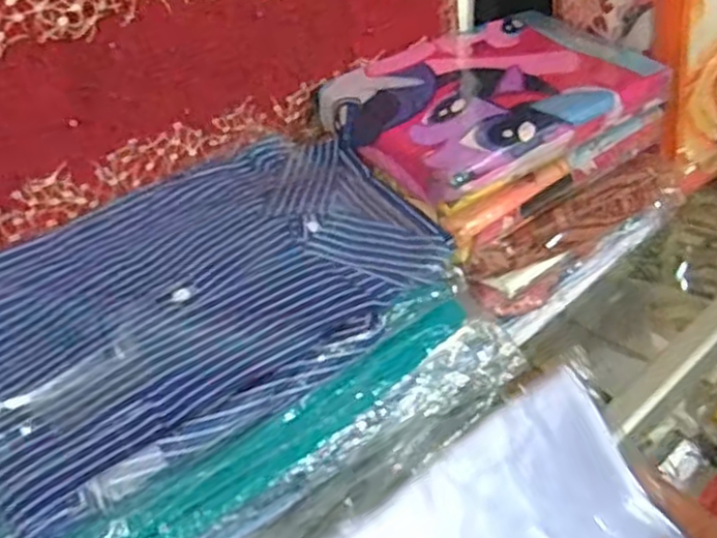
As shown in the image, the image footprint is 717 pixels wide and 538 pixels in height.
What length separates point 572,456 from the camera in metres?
0.448

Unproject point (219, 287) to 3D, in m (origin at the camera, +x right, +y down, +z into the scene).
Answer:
(-0.094, 0.009, 0.584)

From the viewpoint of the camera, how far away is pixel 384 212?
0.631m

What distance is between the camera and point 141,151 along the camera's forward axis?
651 millimetres

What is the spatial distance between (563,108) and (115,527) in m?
0.438

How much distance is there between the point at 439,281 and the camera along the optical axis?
58.6cm

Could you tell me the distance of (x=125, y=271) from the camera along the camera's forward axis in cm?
59.8

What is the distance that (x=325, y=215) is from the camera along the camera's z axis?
24.77 inches

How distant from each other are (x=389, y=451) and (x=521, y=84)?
0.337 meters

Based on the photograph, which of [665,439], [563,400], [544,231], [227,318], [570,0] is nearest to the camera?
[563,400]

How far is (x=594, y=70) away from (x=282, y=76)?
29.2cm

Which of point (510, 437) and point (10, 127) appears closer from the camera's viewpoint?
point (510, 437)

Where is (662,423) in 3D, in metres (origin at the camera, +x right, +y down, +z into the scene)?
(0.352, 0.178, 0.852)

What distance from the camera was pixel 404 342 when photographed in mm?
570

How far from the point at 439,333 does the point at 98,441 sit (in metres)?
0.229

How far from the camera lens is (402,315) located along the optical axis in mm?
569

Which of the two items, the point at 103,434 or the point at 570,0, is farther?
the point at 570,0

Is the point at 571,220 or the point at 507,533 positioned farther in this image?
the point at 571,220

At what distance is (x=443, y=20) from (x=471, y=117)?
186 mm

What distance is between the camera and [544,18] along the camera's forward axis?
79.5 centimetres

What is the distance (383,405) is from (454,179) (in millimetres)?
174

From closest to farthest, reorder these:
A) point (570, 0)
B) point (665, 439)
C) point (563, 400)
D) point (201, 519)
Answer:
point (563, 400) < point (201, 519) < point (570, 0) < point (665, 439)

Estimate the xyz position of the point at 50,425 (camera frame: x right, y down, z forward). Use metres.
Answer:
(-0.175, 0.086, 0.517)
